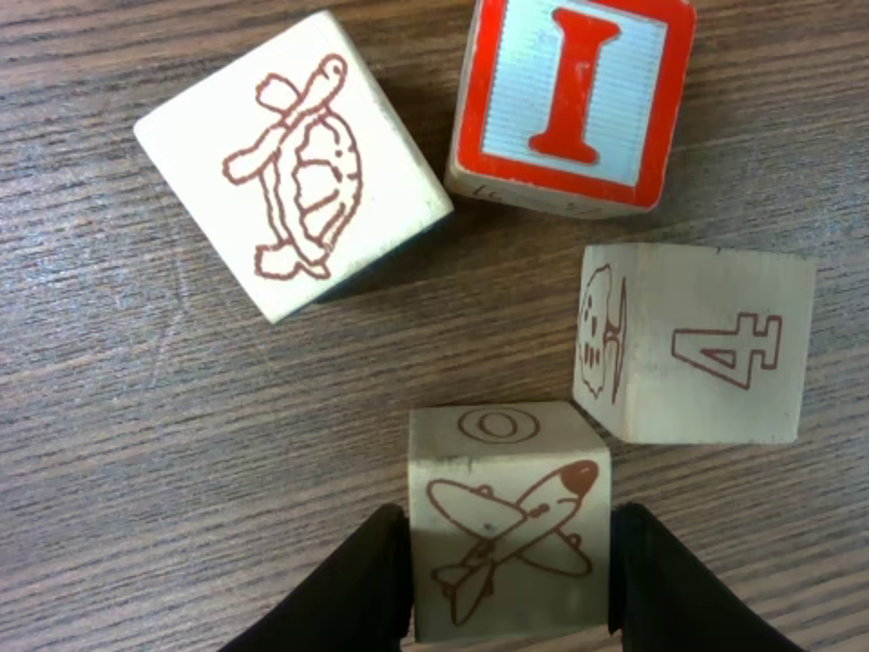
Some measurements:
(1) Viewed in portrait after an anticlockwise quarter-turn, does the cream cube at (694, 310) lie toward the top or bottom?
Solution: Top.
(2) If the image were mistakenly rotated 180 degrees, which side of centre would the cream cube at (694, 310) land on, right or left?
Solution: Left.
